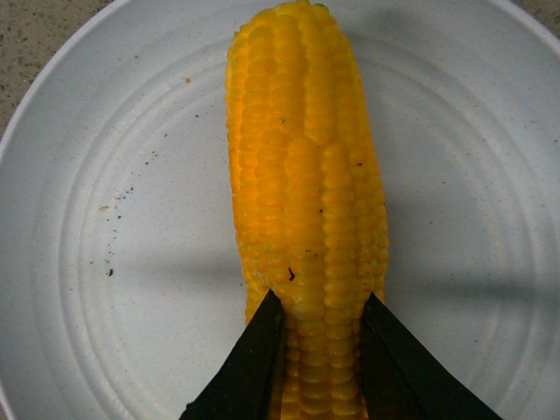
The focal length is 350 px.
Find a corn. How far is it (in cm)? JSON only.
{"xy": [310, 222], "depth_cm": 8.4}
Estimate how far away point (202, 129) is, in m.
0.136
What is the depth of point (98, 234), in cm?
14.0
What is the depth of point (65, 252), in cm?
13.8
